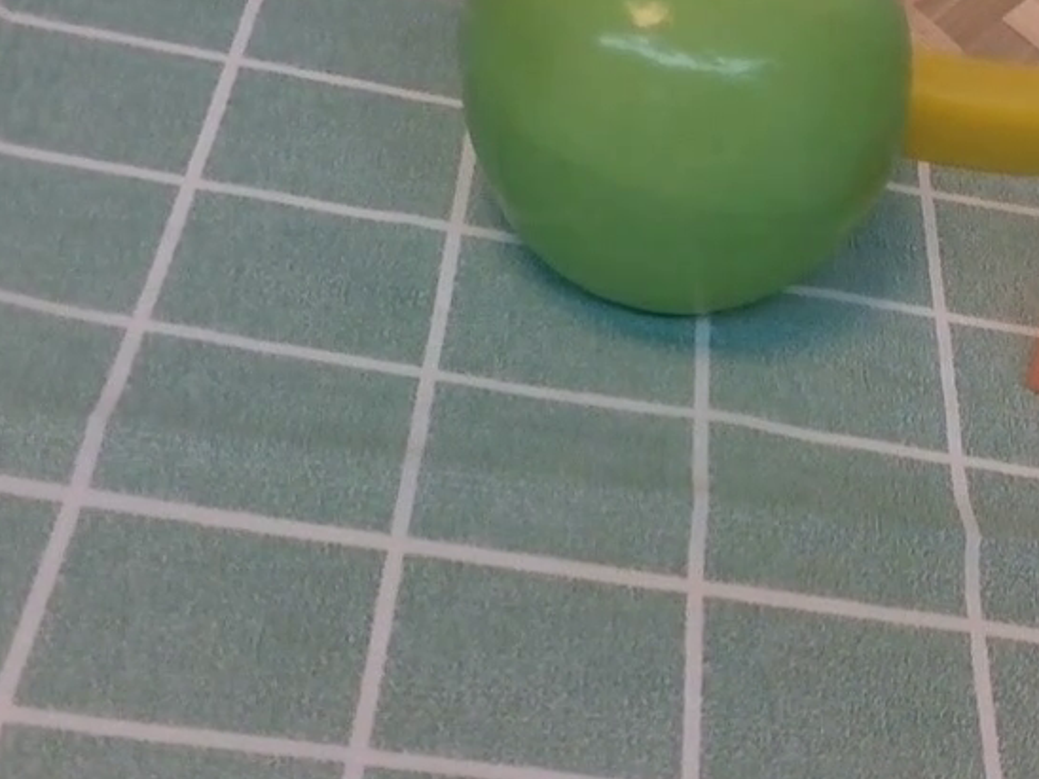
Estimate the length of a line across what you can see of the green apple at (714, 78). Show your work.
True size ≈ 7.7 cm
Edge pixels: (463, 78), (909, 78)
Size in the image = 909 - 463 = 446 px
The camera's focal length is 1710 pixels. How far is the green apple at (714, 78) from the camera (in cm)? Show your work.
Depth = focal length · true size / size in the image = 1710 · 7.7 / 446 = 29.5 cm
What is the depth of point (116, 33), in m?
0.337
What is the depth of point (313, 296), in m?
0.301
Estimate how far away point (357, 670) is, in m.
0.251
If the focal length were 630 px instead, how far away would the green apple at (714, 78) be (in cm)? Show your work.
Depth = focal length · true size / size in the image = 630 · 7.7 / 446 = 10.9 cm
